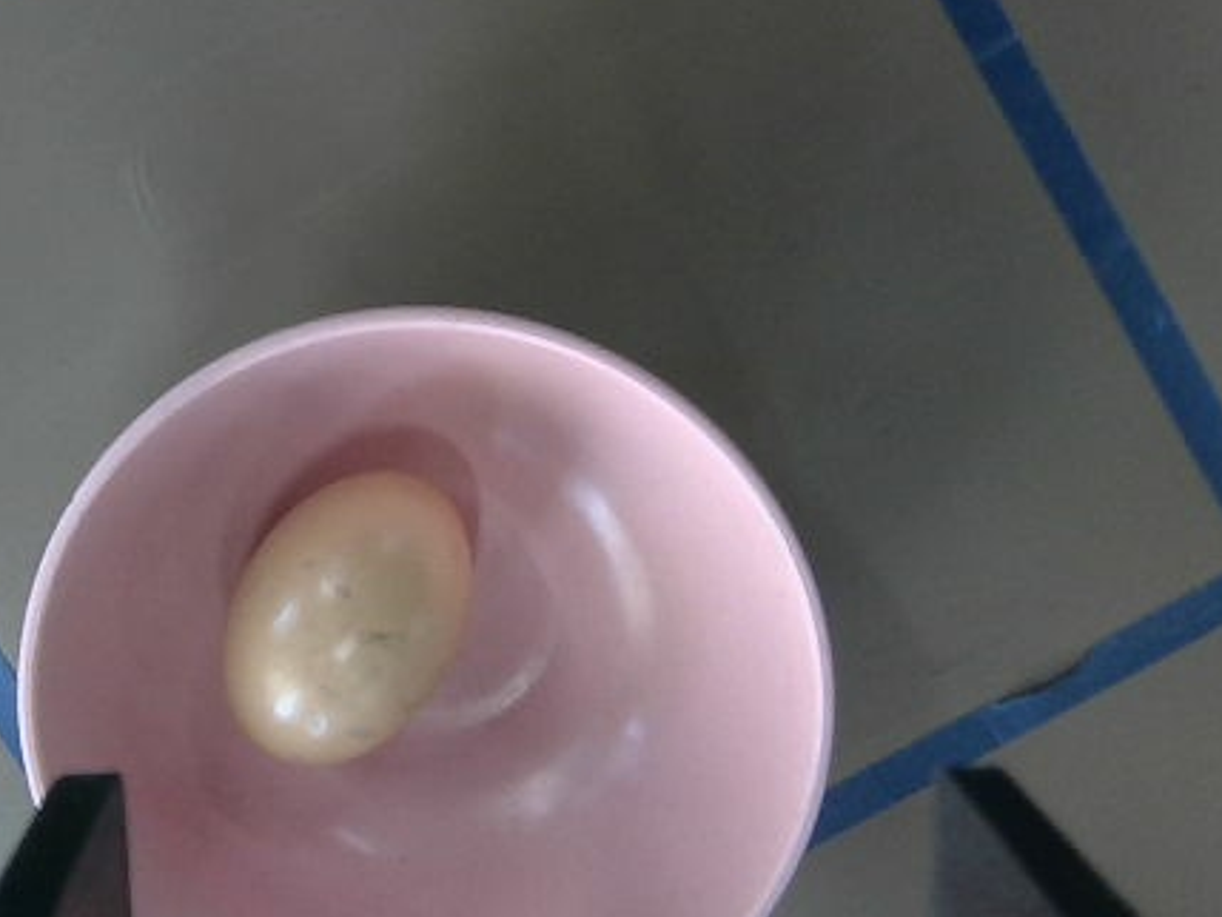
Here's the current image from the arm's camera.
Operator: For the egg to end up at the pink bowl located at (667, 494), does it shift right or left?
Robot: right
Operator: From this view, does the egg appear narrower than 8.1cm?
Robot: yes
